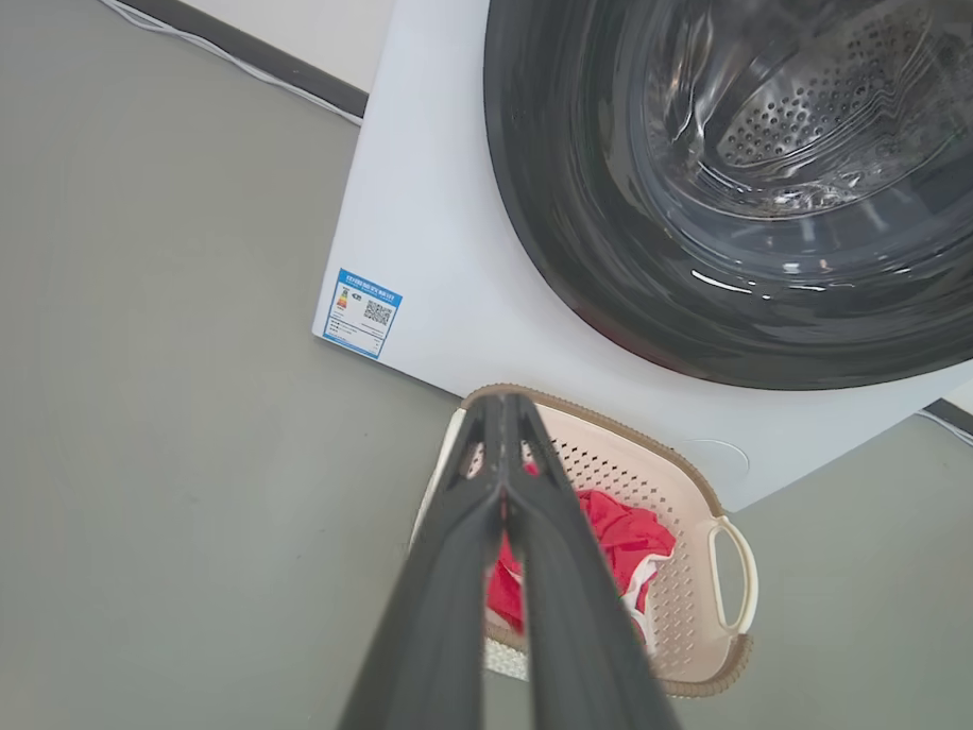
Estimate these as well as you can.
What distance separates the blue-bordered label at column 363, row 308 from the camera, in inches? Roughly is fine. 24 in
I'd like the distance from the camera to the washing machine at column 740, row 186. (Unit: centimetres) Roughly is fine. 46 cm
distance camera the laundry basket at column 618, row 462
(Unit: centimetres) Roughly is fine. 59 cm
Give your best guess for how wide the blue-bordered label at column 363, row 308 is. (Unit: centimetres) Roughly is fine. 7 cm
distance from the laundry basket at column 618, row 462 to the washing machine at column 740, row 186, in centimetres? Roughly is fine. 31 cm
